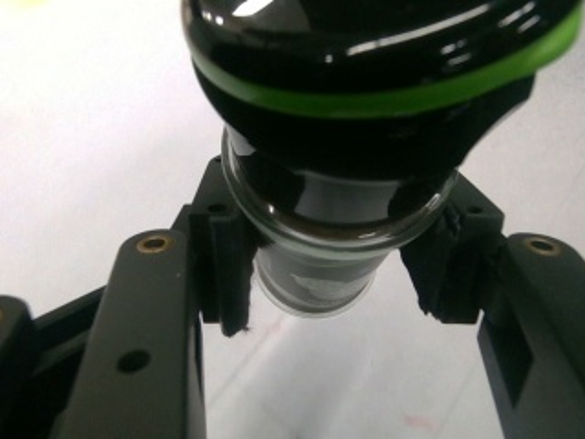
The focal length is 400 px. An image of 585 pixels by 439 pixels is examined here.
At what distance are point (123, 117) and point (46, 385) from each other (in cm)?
22.9

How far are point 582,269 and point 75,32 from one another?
0.34m

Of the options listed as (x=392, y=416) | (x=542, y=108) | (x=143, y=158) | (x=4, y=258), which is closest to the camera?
(x=392, y=416)

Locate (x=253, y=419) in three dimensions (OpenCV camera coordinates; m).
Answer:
(-0.018, 0.093, 0.183)

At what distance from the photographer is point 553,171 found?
25.2 cm

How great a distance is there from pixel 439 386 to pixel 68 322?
176mm

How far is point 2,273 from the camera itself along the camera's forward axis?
0.690ft

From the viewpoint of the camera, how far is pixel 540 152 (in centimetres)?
25.8

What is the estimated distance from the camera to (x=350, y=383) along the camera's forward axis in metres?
0.19

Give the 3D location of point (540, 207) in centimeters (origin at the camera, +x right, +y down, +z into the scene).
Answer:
(15.2, -0.7, 23.9)

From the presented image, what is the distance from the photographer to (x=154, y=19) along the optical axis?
301 mm

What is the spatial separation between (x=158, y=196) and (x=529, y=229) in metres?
0.22

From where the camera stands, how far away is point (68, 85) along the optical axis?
270mm

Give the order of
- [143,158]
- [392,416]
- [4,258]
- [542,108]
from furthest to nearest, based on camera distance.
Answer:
[542,108] > [143,158] > [4,258] > [392,416]

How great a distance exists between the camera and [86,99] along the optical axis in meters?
0.26

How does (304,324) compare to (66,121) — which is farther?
(66,121)

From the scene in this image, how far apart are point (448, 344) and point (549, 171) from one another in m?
0.14

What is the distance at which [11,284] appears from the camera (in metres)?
0.21

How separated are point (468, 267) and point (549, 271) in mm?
17

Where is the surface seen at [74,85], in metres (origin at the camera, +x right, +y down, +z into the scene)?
(-0.149, -0.092, 0.270)

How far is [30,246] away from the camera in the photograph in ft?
0.71

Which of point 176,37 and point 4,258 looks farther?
point 176,37

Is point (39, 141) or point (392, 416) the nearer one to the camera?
point (392, 416)
